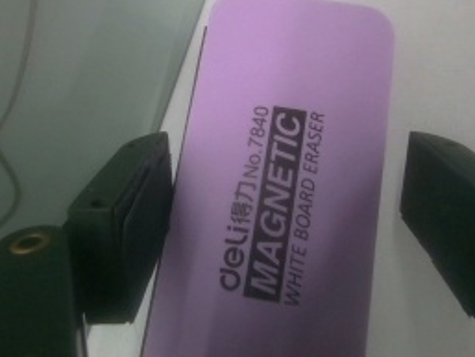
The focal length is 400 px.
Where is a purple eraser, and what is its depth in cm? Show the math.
Position in the image: (265, 287)
Edge pixels: (179, 171), (377, 195)
Size in the image = √((377 − 179)² + (195 − 171)²) = 199 px
Real size ≈ 4.9 cm
Distance from the camera = focal length × real size ÷ size in the image = 400 × 4.9 ÷ 199 = 9.8 cm
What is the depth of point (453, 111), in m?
0.130
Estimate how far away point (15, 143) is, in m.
0.087
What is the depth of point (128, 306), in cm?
6.4
